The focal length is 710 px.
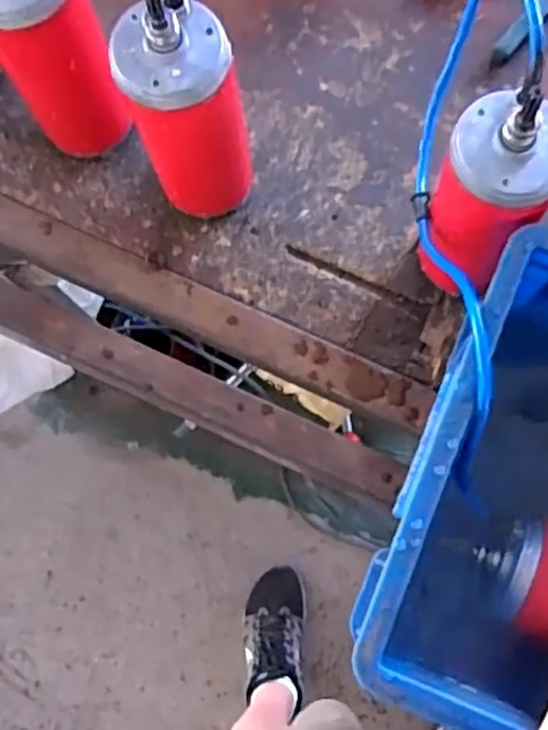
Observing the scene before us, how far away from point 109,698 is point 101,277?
0.94 metres

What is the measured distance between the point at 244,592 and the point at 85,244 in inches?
34.25

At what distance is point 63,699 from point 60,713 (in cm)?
2.3

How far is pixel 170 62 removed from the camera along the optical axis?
1.461 feet

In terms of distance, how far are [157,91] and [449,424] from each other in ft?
0.89

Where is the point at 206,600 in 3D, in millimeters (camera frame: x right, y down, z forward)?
(-122, 426, 1274)

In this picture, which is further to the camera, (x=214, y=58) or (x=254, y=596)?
(x=254, y=596)

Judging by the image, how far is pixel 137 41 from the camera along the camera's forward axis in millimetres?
447

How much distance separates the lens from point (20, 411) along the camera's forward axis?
1351 mm

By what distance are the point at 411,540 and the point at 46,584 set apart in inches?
41.52

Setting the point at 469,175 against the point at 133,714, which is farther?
the point at 133,714

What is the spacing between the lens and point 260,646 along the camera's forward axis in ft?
3.84

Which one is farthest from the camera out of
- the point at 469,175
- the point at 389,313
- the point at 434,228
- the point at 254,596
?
the point at 254,596

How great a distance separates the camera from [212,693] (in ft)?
4.09

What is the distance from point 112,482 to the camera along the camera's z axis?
132.0cm

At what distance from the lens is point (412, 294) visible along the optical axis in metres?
0.59

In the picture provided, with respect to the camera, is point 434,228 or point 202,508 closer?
point 434,228

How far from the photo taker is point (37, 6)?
47.6 centimetres

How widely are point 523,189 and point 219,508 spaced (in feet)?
3.27

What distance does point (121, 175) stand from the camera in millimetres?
619

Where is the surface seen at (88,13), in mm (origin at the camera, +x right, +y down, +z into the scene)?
(-126, -239, 501)

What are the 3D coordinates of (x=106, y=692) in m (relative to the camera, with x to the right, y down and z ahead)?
(-0.297, 0.582, 1.253)

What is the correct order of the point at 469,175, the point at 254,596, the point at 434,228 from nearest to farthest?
the point at 469,175
the point at 434,228
the point at 254,596
